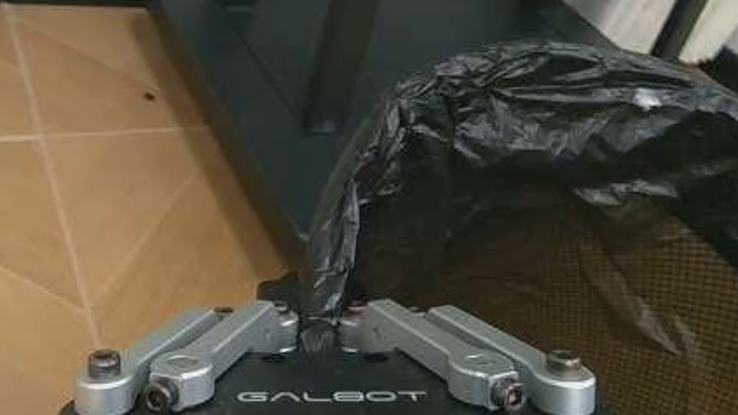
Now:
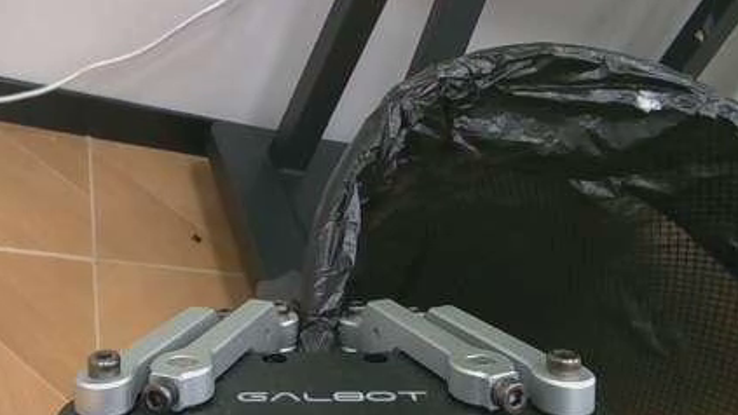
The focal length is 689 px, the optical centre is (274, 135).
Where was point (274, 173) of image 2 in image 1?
[221, 12]
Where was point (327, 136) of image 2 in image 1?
out of view
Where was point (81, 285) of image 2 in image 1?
[32, 166]
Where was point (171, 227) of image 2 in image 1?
[119, 89]
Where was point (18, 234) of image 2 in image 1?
out of view
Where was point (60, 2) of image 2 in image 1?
out of view
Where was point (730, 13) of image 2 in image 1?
out of view
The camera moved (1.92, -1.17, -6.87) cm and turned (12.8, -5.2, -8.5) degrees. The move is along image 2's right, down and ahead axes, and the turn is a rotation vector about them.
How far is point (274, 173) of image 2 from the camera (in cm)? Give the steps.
In image 1: (221, 12)
Lens distortion: small
Without the rotation = (221, 12) rotated by (-12.8, 5.2, 8.5) degrees = (291, 165)
Parallax in x = 291 - 274 = 17 px
Pixels from centre = 291 - 274 = 17 px
Depth = (focal length * move right - pixels from centre * move ahead) / parallax = (689 * 1.92 - 17 * (-6.87)) / 17 = (1322.88 - (-116.79)) / 17 = 1439.67 / 17 = 84.7 cm
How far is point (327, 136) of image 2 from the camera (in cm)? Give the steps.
In image 1: out of view, so can't triangulate
Depth by eye ≈ 99.9 cm
